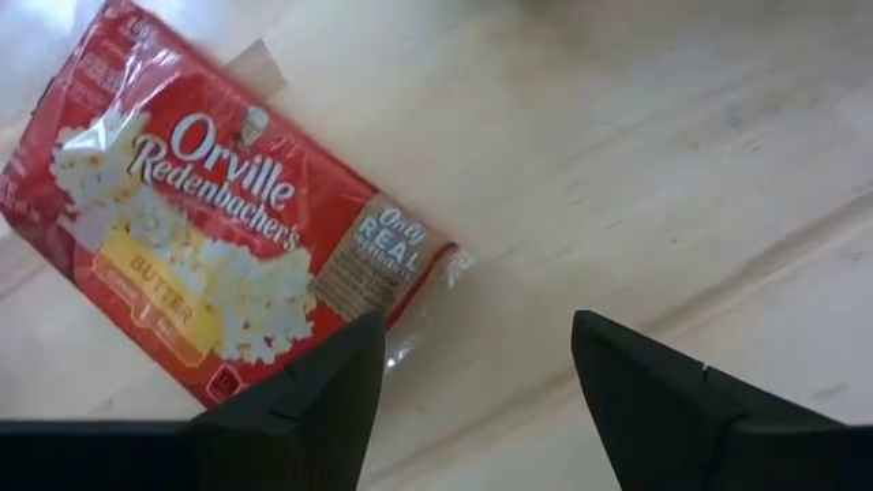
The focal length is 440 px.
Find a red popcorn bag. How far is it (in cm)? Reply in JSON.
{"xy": [217, 233], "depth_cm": 15.4}
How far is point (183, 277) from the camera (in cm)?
15.8
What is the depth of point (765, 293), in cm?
13.5
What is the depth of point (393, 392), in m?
0.158
